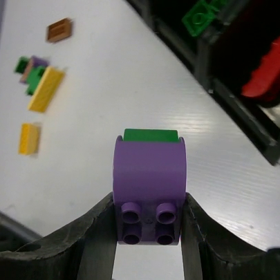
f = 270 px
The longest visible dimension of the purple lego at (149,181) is 0.058 metres.
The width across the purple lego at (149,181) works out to 0.032 metres.
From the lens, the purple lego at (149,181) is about 0.120 metres away.
